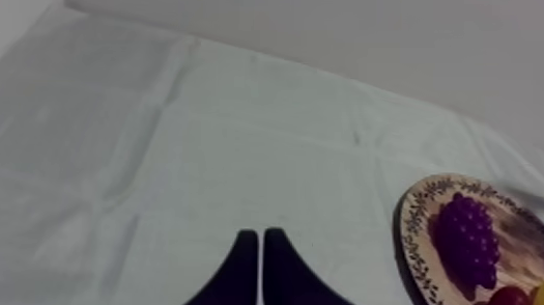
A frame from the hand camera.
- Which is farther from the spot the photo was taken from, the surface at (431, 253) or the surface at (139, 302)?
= surface at (431, 253)
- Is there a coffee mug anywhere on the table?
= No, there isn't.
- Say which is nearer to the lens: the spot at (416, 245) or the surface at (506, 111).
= spot at (416, 245)
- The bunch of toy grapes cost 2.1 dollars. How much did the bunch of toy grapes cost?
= The bunch of toy grapes cost 2.1 dollars.
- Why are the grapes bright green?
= They aren't green; they're purple.
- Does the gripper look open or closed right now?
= The gripper looks closed, or very nearly so, with only a thin gap between its fingers.
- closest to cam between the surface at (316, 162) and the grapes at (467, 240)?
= grapes at (467, 240)
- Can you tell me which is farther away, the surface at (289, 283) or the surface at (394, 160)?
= surface at (394, 160)
